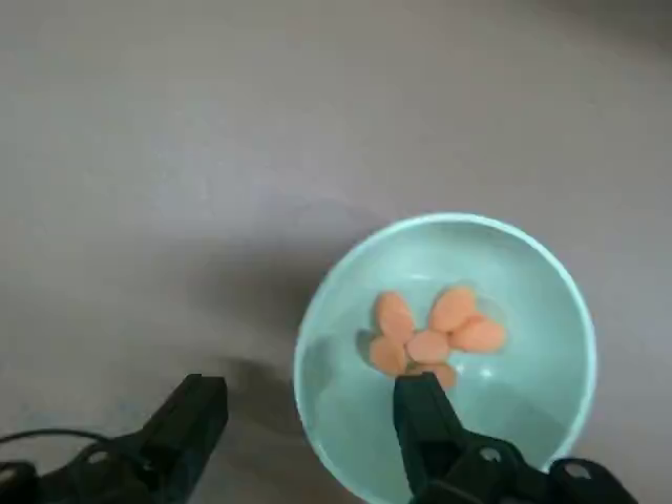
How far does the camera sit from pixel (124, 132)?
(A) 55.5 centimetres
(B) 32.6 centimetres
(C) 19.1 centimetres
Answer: C
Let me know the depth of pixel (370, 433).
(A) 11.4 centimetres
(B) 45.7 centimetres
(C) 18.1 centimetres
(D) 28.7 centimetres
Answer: C
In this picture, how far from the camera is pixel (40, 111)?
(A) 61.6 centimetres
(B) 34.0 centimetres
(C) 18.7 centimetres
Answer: C
